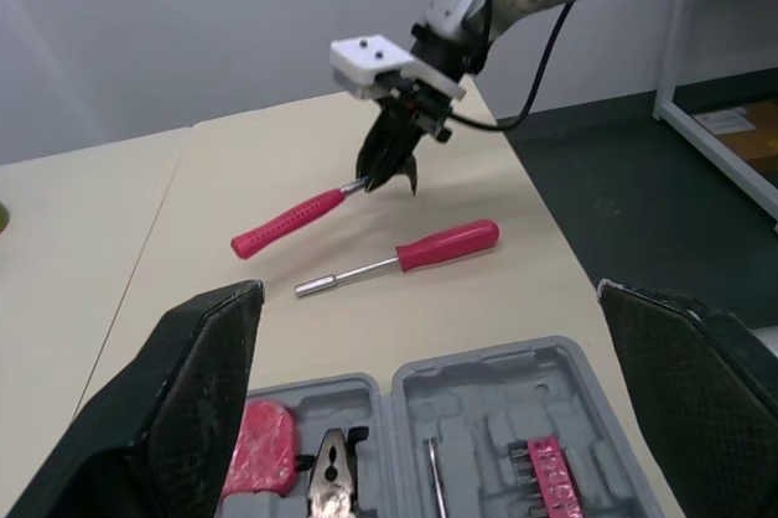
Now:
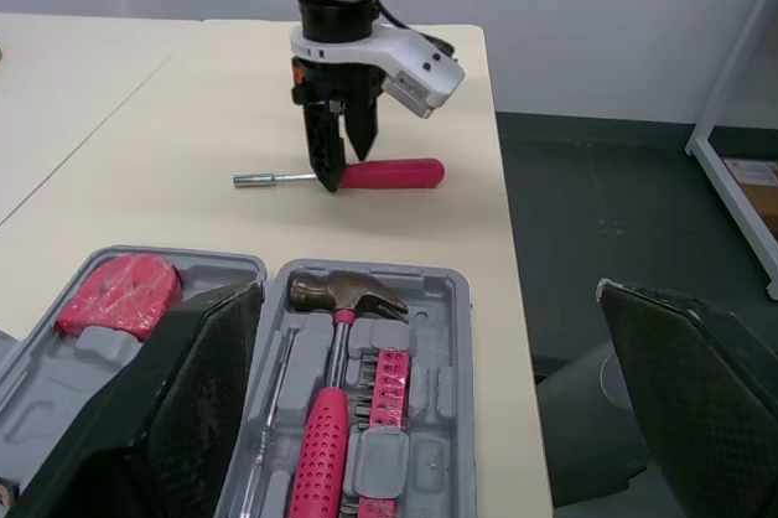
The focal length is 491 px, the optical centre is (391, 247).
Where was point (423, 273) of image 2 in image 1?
[532, 347]
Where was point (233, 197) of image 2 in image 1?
[301, 310]
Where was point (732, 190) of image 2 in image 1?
[712, 144]
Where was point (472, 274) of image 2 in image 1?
[570, 330]
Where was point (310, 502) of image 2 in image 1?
out of view
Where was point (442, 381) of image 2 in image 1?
[602, 458]
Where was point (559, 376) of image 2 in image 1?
hidden
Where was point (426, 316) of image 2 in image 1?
[547, 388]
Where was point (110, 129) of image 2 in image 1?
[149, 266]
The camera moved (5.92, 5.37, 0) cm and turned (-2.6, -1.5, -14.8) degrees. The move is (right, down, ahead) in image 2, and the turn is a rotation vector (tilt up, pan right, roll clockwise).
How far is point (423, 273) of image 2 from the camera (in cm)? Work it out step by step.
Same point in image 1: (532, 347)
Lens distortion: small
With the camera's turn undone = (532, 347) rotated by (2.6, 1.5, 14.8) degrees = (517, 359)
Disparity in x = 517 - 423 = 94 px
Pixels from centre = 517 - 391 = 126 px
Depth = (focal length * move right - pixels from centre * move ahead) / disparity = (491 * 5.92 - 126 * 0) / 94 = (2906.72 - 0) / 94 = 2906.72 / 94 = 30.9 cm
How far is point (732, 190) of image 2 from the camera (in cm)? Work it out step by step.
Same point in image 1: (712, 144)
Lens distortion: small
With the camera's turn undone = (712, 144) rotated by (2.6, 1.5, 14.8) degrees = (752, 208)
Disparity in x = 752 - 732 = 20 px
Pixels from centre = 752 - 391 = 361 px
Depth = (focal length * move right - pixels from centre * move ahead) / disparity = (491 * 5.92 - 361 * 0) / 20 = (2906.72 - 0) / 20 = 2906.72 / 20 = 145.3 cm
